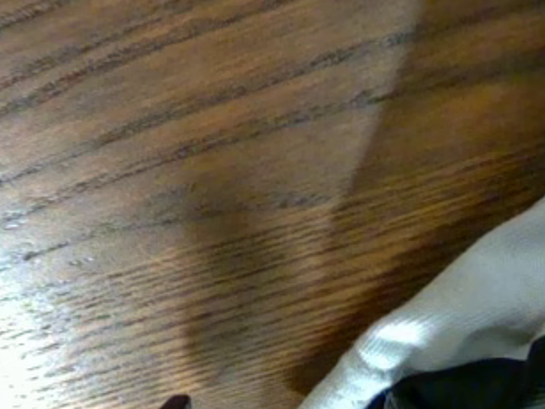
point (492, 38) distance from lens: 0.072 m
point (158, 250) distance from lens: 0.085 m
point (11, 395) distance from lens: 0.097 m
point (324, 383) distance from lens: 0.096 m
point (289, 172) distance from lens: 0.080 m
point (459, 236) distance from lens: 0.089 m
